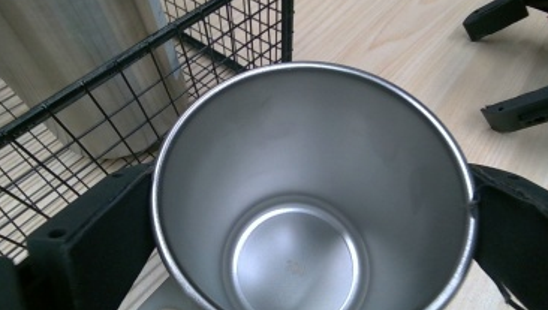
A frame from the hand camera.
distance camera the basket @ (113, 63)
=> Estimated at 11.5 centimeters.
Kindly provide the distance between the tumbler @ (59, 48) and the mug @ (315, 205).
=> About 12.9 centimeters, straight-line.
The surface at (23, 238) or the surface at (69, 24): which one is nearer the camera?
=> The surface at (69, 24) is closest.
